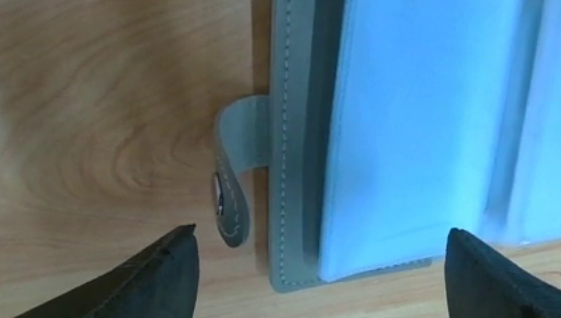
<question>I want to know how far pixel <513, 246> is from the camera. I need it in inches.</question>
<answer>About 8.4 in.</answer>
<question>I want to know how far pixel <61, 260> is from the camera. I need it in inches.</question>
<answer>About 6.5 in.</answer>
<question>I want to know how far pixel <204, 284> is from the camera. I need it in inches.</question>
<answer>About 7.1 in.</answer>
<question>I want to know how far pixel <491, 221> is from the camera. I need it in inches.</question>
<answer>About 7.5 in.</answer>
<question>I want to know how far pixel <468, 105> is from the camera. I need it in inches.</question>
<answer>About 6.6 in.</answer>
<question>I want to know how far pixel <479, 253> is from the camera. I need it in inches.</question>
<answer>About 4.7 in.</answer>
